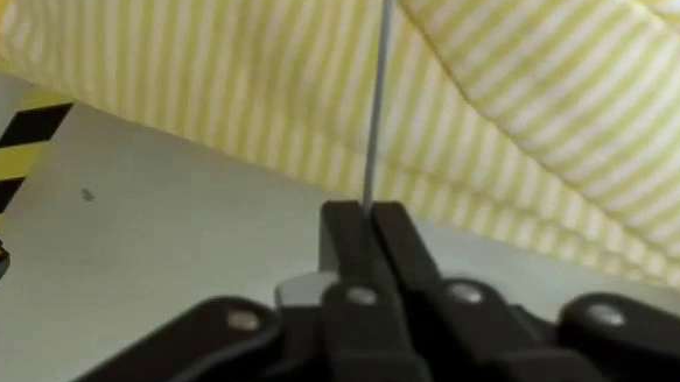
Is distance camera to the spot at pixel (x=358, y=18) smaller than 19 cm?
no

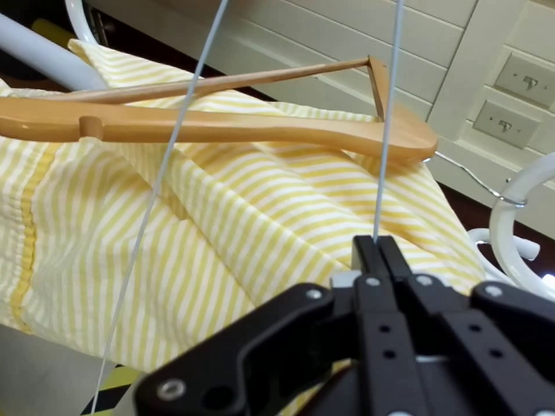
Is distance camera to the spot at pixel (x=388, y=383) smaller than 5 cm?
no

